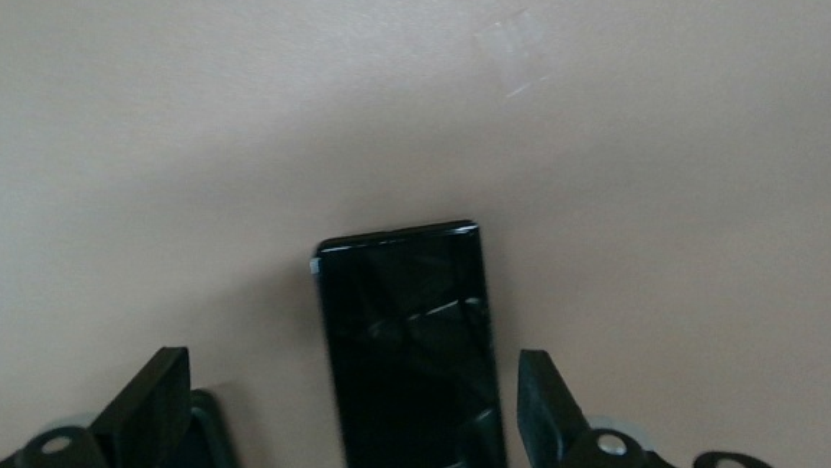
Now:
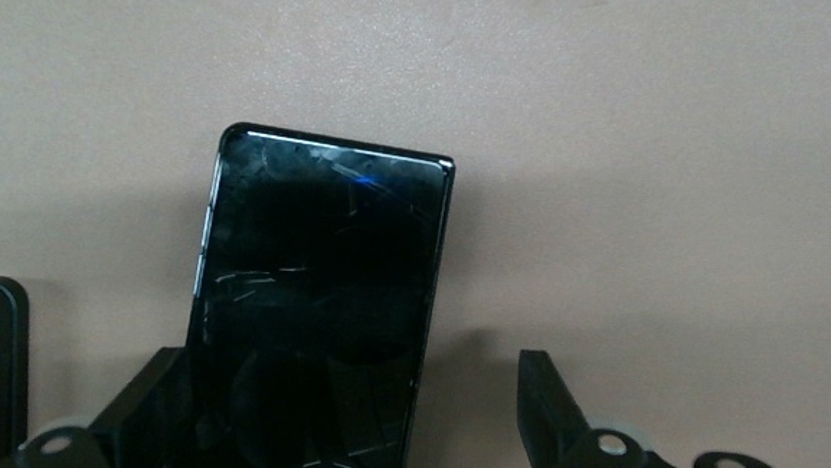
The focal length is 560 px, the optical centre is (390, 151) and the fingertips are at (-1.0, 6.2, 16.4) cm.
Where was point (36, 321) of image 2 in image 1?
[230, 414]
